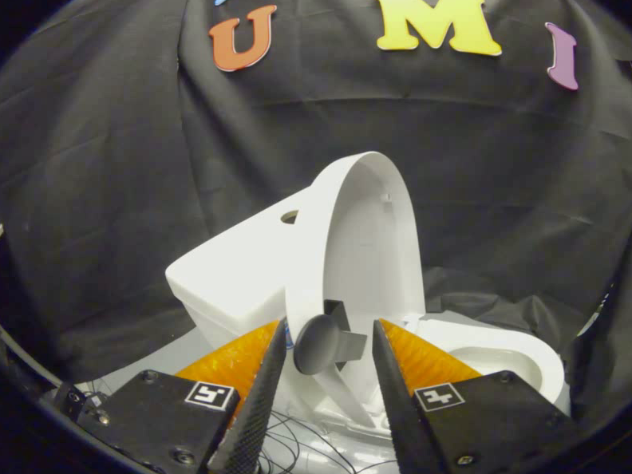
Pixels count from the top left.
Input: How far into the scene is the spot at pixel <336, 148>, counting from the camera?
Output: 529 mm
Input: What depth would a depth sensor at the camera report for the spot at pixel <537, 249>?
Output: 432 mm
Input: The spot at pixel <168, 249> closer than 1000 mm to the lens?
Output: Yes
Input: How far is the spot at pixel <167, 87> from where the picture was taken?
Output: 530 mm
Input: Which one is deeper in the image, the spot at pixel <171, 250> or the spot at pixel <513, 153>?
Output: The spot at pixel <171, 250>
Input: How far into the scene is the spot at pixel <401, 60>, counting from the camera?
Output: 366 mm
